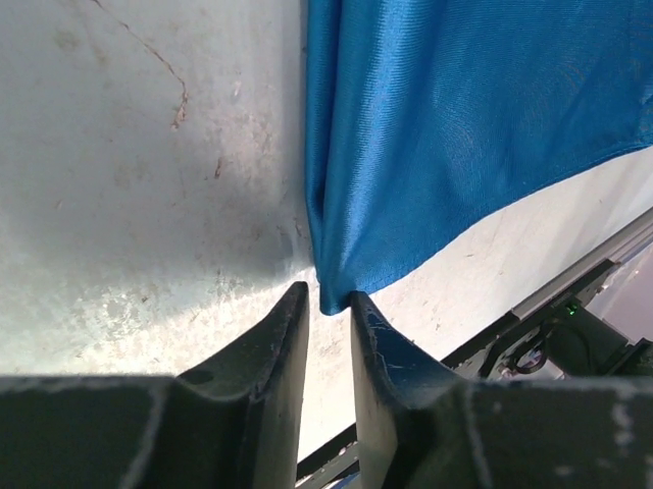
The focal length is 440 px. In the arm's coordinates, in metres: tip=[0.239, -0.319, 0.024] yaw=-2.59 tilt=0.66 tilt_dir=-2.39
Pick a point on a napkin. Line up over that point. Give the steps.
Napkin: at (490, 102)
Going straight down, the gripper lands at: (320, 290)
Offset right in the image ~ 0.084 m
Offset up in the image ~ 0.042 m
Image right, in the arm's axes = (cos(yaw), sin(yaw)) = (cos(-2.59), sin(-2.59)) = (-0.852, -0.524)
Image up, in the arm's axes = (-sin(yaw), cos(yaw)) = (0.524, -0.852)
Move = offset right * image right + offset up * image up = 0.084 * (-0.852, -0.524) + 0.042 * (0.524, -0.852) = (-0.050, -0.080) m
New position = tip + move = (0.239, -0.319) + (-0.050, -0.080) = (0.189, -0.399) m
Distance to move = sqrt((-0.050)**2 + (-0.080)**2) = 0.094 m
Lined up before moving (within 0.02 m)? 0.094 >= 0.02, so no
